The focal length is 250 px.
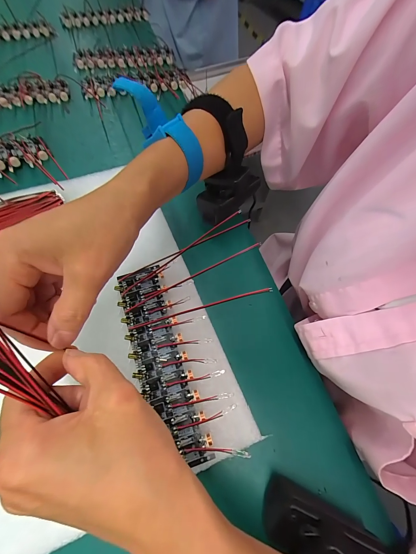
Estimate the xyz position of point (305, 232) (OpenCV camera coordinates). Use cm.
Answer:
(9.4, -4.3, 24.2)

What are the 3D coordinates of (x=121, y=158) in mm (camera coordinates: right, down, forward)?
(-113, -153, 322)

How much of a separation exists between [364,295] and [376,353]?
0.136 feet

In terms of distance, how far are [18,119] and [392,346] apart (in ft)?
1.626

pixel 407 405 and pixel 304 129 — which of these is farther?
pixel 304 129

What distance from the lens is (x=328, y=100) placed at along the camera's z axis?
0.646 feet

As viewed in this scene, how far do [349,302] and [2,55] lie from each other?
0.628 meters

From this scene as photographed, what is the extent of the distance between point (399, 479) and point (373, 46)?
11.72 inches

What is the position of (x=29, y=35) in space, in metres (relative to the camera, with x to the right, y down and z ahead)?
(-0.307, -0.416, 0.429)

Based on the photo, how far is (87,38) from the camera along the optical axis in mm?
437

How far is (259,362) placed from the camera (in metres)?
0.235

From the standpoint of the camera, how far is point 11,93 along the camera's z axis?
354mm

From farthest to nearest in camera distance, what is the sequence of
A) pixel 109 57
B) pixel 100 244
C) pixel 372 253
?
pixel 109 57 > pixel 372 253 > pixel 100 244

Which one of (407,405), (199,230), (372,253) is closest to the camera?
(407,405)

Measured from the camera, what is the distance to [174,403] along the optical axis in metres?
0.193

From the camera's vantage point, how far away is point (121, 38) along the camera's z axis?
0.442m

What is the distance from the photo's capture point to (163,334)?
0.215 m

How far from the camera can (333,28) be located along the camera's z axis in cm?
18.0

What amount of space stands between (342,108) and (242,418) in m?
0.256

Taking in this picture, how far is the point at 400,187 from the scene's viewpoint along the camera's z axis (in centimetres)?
17.2

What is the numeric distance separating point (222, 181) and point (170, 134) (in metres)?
0.071

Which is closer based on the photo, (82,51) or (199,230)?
(199,230)

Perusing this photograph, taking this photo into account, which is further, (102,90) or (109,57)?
(109,57)
